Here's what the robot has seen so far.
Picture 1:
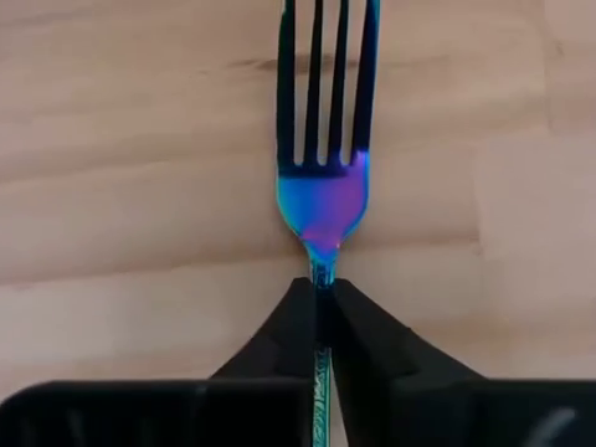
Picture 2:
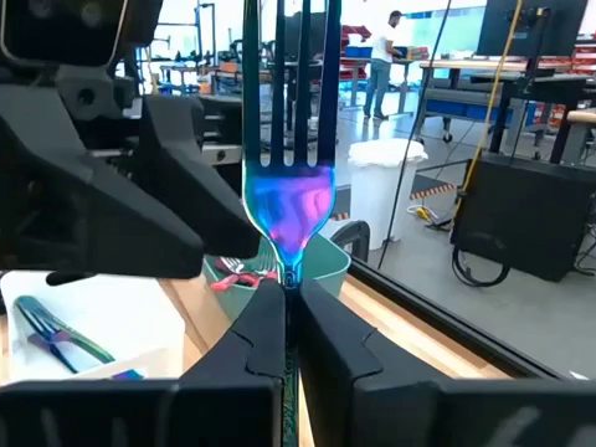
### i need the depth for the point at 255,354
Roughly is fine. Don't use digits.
six centimetres

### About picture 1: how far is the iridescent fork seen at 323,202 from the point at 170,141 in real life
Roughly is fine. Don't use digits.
four centimetres

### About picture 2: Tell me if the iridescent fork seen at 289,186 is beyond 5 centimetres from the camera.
yes

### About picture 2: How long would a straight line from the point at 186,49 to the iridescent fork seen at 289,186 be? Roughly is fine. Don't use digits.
five hundred nineteen centimetres

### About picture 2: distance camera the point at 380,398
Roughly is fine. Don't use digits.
five centimetres

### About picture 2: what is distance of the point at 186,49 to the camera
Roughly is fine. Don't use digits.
four hundred sixty-seven centimetres

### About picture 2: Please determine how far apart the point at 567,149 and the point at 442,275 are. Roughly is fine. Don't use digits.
one hundred one centimetres

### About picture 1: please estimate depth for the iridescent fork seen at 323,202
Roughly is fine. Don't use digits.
ten centimetres

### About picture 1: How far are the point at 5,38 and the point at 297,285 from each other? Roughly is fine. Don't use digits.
ten centimetres

